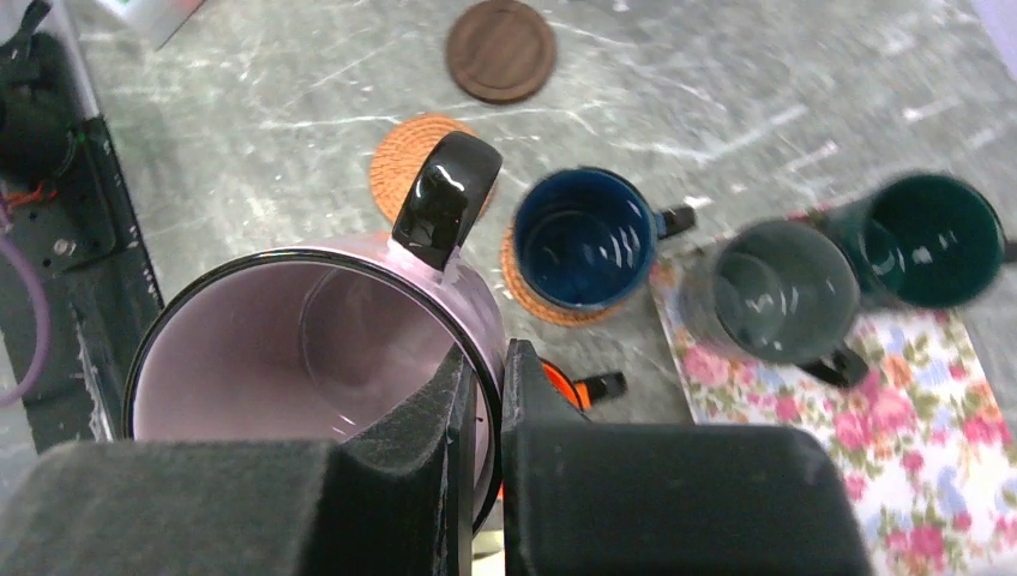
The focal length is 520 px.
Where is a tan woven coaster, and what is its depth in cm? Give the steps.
Pixel: (404, 149)
Edge pixels: (373, 196), (448, 117)
Apparent size = sqrt((448 - 373)^2 + (196 - 117)^2) = 109 px
True size ≈ 8.7 cm
Depth = focal length * true size / apparent size = 520 * 8.7 / 109 = 41.5 cm
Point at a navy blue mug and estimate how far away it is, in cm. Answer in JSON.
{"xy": [588, 228], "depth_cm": 37.8}
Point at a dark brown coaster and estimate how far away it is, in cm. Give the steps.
Pixel: (499, 48)
Edge pixels: (446, 51), (555, 51)
Apparent size = 555 - 446 = 109 px
True size ≈ 8.9 cm
Depth = focal length * true size / apparent size = 520 * 8.9 / 109 = 42.5 cm
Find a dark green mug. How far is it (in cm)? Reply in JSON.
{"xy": [920, 237], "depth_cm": 35.5}
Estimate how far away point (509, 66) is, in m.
0.421
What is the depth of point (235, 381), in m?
0.152
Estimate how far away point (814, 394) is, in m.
0.389
